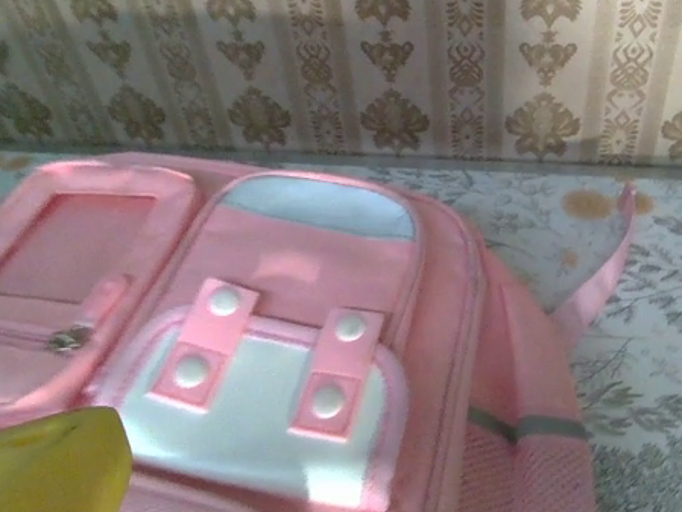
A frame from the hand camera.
<question>How far apart sideways are the gripper tips and the pale snap-flap pocket at (268, 397), and in what direction in cm?</question>
<answer>left: 6.0 cm</answer>
<question>Side of the strap at (602, 269) with respect to the end effector: left or right?</question>
<answer>right</answer>
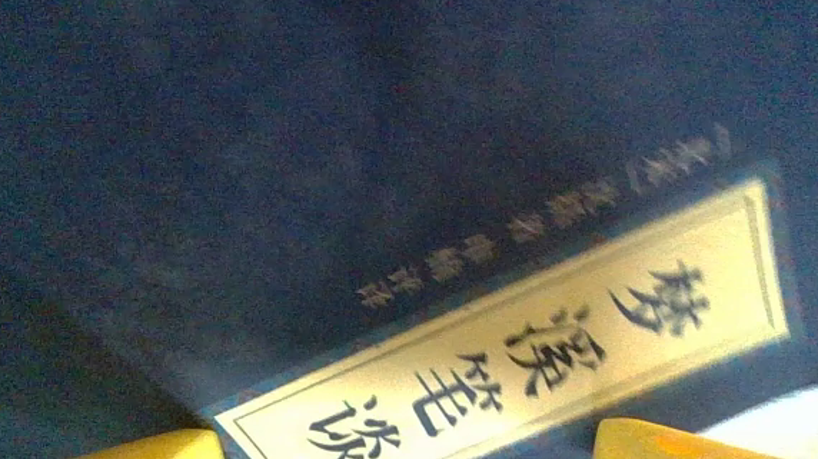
<question>How far apart sideways are the gripper tips and the cream title label at (505, 349), and in what direction in cm?</question>
<answer>right: 1.5 cm</answer>
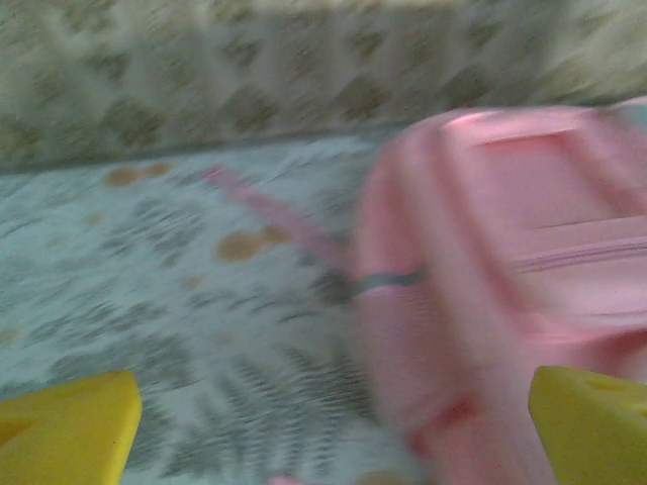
<question>How far apart sideways are the gripper tips and the bag at (505, 274), and in what direction in cm?</question>
<answer>right: 8.3 cm</answer>
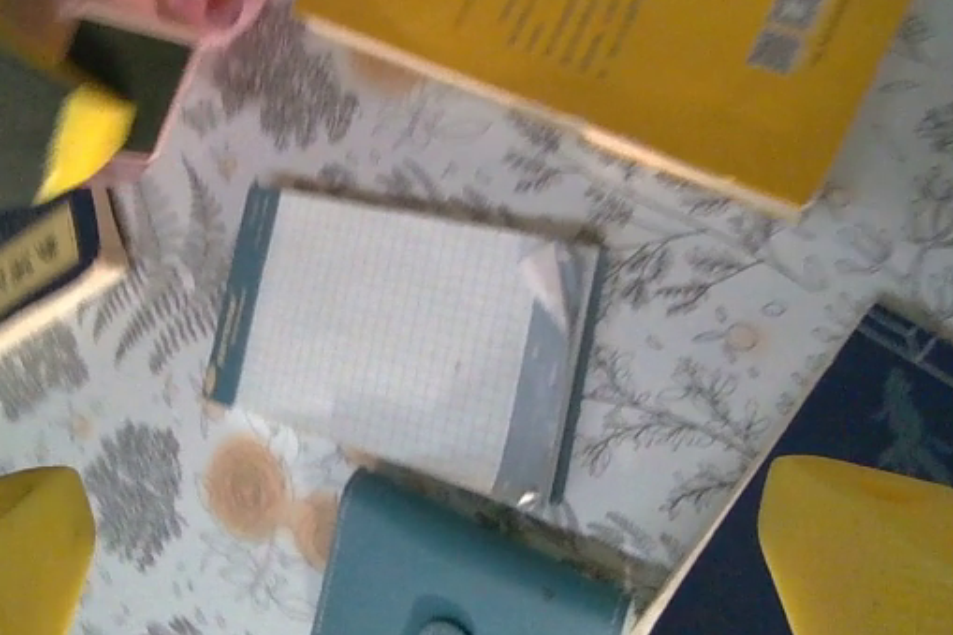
<question>How far apart sideways are the gripper tips and the teal snap case at (470, 613), and in what direction in cm?</question>
<answer>right: 1.7 cm</answer>
